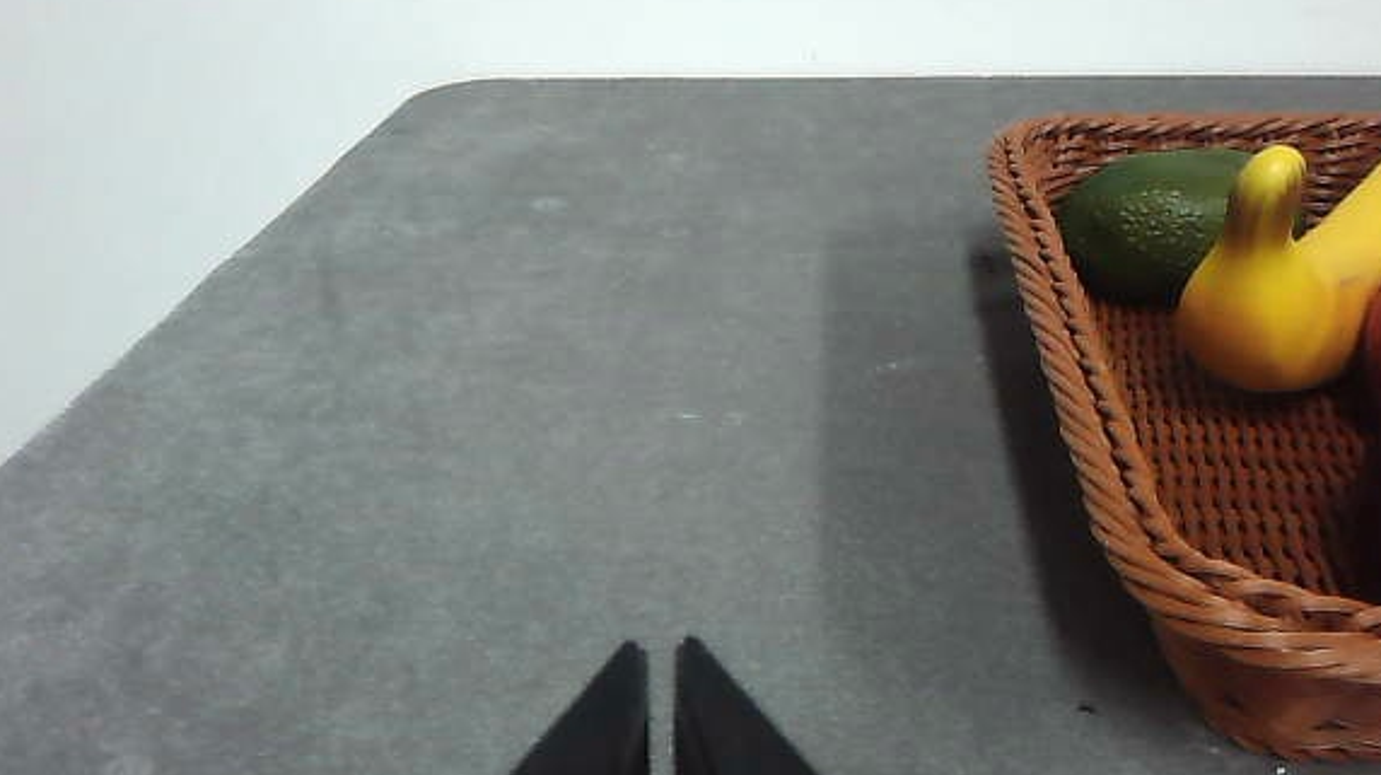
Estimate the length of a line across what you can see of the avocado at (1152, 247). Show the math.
True size ≈ 5.5 cm
Endpoints: (1152, 153), (1152, 305)
Apparent size = 305 - 153 = 152 px
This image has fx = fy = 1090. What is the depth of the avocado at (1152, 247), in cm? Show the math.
Distance from the camera = focal length × true size / apparent size = 1090 × 5.5 / 152 = 39.4 cm
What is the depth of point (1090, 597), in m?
0.298
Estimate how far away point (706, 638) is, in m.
0.291
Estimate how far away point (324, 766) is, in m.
0.261
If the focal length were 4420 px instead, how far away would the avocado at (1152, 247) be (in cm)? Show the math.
Distance from the camera = focal length × true size / apparent size = 4420 × 5.5 / 152 = 159.9 cm
